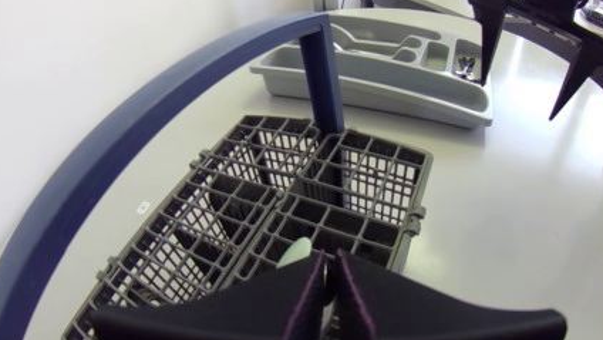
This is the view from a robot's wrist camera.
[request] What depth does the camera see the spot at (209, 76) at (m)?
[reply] 0.103 m.
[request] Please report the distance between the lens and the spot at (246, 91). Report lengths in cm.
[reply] 53.8 cm.
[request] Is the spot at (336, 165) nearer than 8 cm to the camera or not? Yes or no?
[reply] No.
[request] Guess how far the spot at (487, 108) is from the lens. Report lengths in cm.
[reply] 37.1 cm.
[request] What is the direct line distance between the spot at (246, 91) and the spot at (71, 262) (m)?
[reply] 0.383 m.
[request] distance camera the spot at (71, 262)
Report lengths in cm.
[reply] 31.5 cm.
